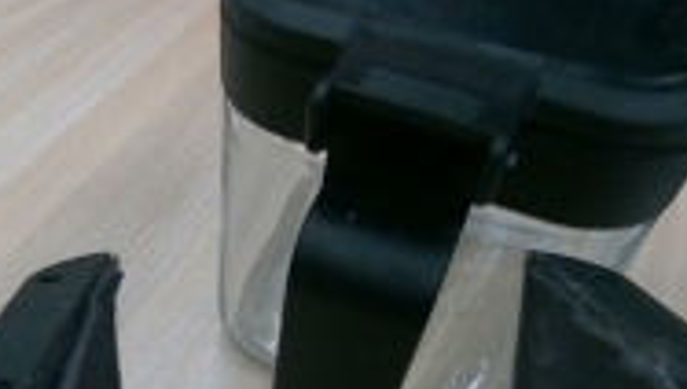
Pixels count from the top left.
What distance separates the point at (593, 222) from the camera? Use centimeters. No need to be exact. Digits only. 11
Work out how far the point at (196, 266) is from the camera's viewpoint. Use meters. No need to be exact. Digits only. 0.19
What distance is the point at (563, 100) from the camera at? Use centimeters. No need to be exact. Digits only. 11
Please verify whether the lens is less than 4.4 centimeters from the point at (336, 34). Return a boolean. False
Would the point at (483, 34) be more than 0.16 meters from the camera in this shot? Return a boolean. False
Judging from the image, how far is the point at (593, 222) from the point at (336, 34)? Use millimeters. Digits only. 42
